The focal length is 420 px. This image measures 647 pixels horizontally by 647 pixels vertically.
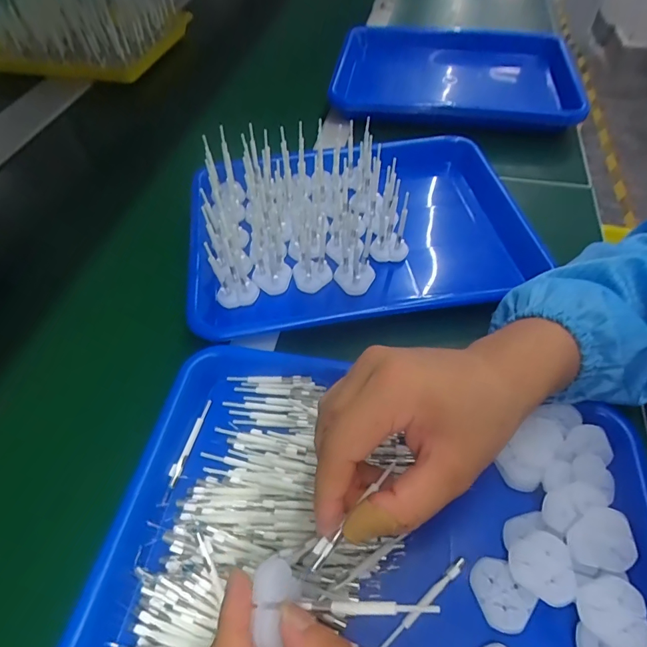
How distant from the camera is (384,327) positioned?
0.378 m

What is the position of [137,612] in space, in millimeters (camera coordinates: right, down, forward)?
(-107, 167, 245)

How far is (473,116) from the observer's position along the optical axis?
550 mm

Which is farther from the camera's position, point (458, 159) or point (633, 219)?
point (633, 219)

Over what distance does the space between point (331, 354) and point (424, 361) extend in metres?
0.165

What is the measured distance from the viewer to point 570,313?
0.887 ft

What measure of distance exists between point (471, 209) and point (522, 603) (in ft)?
1.236

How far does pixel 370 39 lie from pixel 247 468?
69.3 cm

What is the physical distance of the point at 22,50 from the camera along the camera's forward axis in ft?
2.200

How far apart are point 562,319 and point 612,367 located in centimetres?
4.2

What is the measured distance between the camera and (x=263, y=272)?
40.0cm

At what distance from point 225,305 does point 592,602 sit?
0.334 meters

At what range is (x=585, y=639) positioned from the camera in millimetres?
240

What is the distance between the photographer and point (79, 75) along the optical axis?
679 millimetres

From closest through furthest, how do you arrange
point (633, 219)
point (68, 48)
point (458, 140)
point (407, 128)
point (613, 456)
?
point (613, 456) < point (458, 140) < point (407, 128) < point (68, 48) < point (633, 219)

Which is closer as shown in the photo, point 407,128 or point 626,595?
point 626,595

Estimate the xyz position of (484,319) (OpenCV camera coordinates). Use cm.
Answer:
(14.2, -0.3, 37.3)

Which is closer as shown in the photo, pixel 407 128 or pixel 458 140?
pixel 458 140

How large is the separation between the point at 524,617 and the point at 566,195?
44.9 centimetres

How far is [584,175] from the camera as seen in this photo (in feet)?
1.645

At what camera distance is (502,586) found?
0.254m

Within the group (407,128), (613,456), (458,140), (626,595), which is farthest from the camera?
(407,128)

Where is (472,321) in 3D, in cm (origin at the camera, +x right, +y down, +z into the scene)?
(13.1, -0.2, 37.5)
